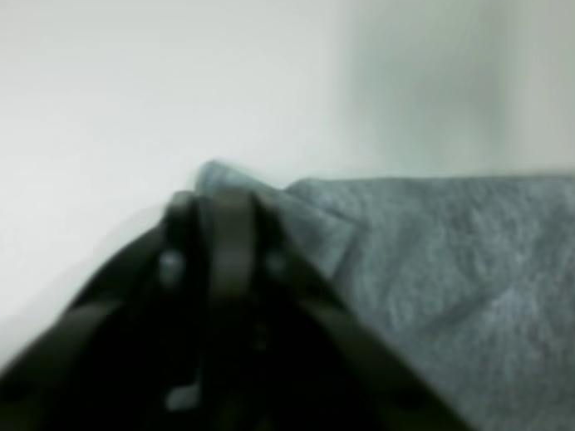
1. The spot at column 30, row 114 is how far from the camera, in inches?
4.0 inches.
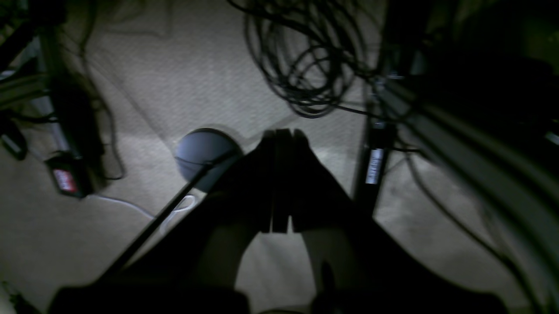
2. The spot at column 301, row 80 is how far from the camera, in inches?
15.5 inches.
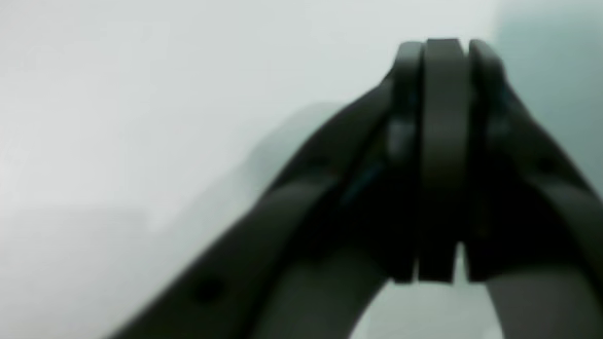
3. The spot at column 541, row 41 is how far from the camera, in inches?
6.0 inches.
